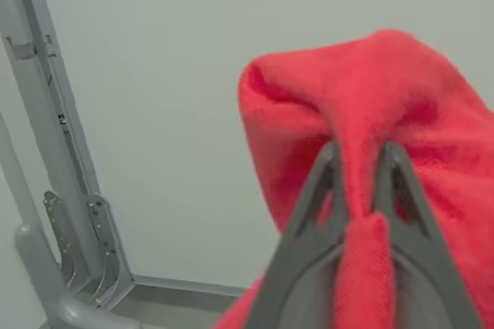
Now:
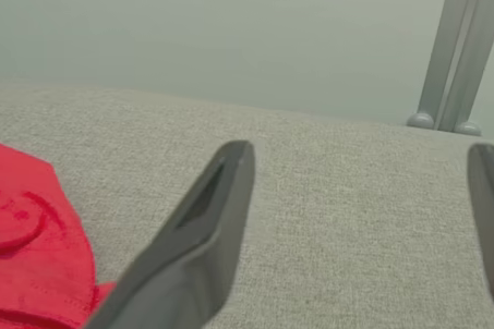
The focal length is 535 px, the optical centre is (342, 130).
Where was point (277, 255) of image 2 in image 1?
out of view
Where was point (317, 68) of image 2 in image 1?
out of view
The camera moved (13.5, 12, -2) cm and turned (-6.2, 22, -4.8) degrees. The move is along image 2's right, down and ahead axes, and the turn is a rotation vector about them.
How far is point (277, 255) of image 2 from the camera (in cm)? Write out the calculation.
In image 1: out of view, so can't triangulate
Depth by eye ~ 29.2 cm
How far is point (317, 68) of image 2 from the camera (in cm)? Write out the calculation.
In image 1: out of view, so can't triangulate
Depth by eye ~ 76.5 cm
